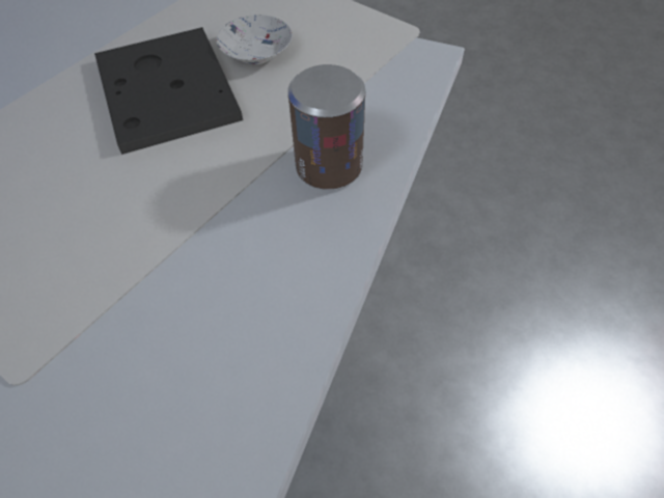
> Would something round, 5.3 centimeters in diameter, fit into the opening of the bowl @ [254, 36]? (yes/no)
yes
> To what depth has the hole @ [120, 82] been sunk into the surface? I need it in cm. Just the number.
0.5
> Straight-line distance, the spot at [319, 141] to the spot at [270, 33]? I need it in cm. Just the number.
28.5
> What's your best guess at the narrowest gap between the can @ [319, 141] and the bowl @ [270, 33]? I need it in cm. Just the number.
14.0
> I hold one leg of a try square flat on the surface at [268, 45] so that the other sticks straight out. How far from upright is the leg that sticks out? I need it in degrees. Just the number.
0
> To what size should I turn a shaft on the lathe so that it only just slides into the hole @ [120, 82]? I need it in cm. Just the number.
1.6
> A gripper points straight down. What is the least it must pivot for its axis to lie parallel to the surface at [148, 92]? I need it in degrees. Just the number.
90
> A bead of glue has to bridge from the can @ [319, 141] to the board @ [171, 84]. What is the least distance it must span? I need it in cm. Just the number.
8.9
